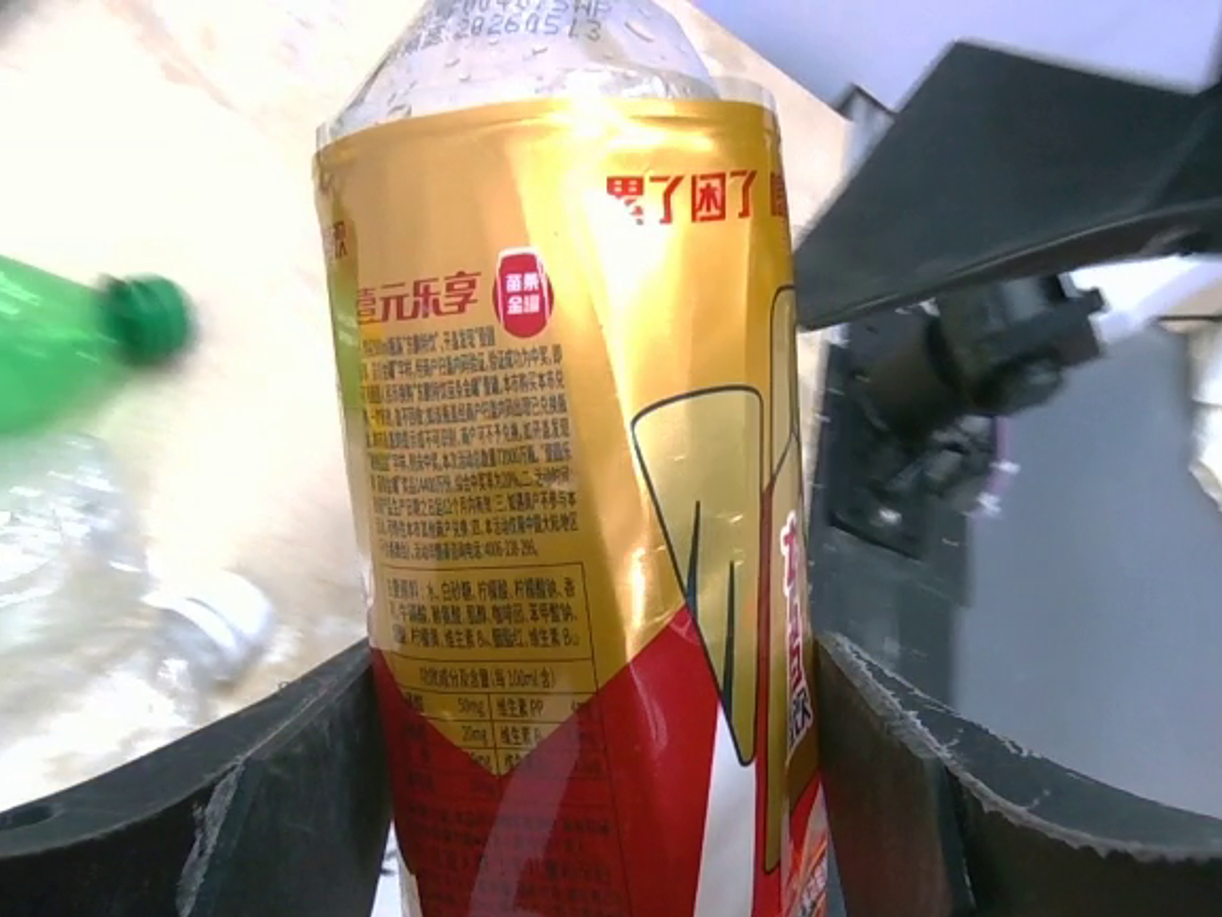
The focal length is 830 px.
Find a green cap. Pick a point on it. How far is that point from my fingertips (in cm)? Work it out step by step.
Where the fingertips would meet: pixel (608, 653), depth ≈ 14.8 cm
Green cap: pixel (147, 306), depth ≈ 29.8 cm
Forward = object depth - fingertip depth = 29.8 - 14.8 = 15.0 cm
Right of the fingertips ≈ -17.6 cm
Down from the fingertips ≈ -10.1 cm
Straight-line distance = √(forward² + right² + down²) = √(15.0² + (-17.6)² + (-10.1)²) = 25.2 cm
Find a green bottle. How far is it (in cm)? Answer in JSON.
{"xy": [49, 340], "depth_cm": 26.5}
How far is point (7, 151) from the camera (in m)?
0.319
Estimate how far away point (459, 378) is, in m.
0.095
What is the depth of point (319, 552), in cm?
32.7
